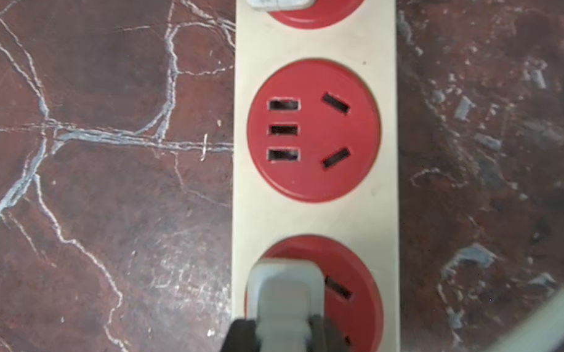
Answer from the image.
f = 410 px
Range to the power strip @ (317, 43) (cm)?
11.1 cm

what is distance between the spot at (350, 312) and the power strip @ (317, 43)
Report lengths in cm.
6.6 cm

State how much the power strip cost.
The photo can't show what the power strip cost.

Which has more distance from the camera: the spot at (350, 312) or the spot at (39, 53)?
the spot at (39, 53)

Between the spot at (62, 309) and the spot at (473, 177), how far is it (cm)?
16.0 cm

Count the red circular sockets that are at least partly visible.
Three red sockets.

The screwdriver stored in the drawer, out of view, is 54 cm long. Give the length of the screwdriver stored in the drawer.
The screwdriver in the drawer is 54 cm long.

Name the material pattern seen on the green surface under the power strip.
The surface is reddish-brown, not green, with a pale-veined marble look.

